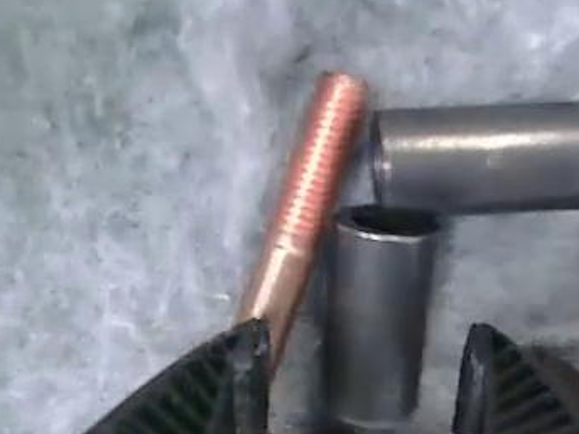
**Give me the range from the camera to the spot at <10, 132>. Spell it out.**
Five inches

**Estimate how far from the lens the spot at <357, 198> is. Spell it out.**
Six inches

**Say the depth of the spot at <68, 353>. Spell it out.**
Six inches

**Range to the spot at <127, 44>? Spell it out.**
Five inches

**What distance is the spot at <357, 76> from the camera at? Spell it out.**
Five inches

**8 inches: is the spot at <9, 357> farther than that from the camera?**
No

